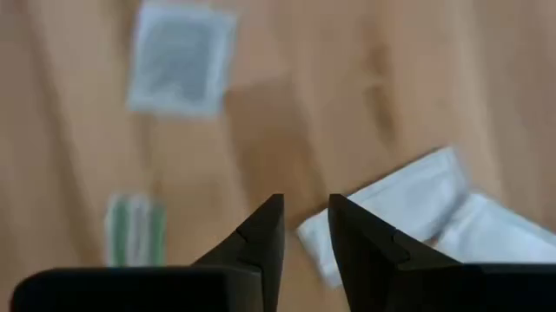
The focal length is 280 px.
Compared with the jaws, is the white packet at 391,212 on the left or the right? right
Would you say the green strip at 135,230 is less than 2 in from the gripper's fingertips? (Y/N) N
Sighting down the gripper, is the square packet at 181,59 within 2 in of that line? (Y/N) N
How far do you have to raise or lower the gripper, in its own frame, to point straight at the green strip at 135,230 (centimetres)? down: 3.7 cm
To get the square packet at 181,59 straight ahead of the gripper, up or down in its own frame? up
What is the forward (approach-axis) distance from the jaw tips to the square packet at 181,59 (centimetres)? 5.8 cm
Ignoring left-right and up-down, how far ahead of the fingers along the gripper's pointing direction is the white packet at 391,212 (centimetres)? 2.9 cm
